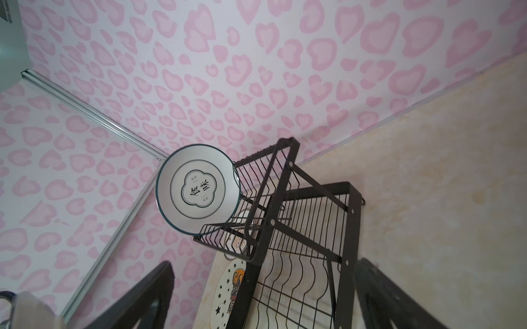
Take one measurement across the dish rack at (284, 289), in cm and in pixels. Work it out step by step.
Real span ≈ 33.2 cm
Opposite edges: (199, 233), (358, 233)
Apparent span = 358 - 199 = 159 px
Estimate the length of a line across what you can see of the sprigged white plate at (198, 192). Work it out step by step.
Real span ≈ 19.2 cm
Opposite edges: (158, 206), (235, 169)
Apparent span = sqrt((235 - 158)^2 + (206 - 169)^2) = 85 px
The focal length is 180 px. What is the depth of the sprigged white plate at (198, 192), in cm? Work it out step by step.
Depth = focal length * real span / apparent span = 180 * 19.2 / 85 = 40.7 cm
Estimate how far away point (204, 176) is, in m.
0.456
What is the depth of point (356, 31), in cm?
40.0
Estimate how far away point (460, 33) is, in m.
0.363
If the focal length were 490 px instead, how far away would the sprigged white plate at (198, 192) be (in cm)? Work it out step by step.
Depth = focal length * real span / apparent span = 490 * 19.2 / 85 = 110.7 cm
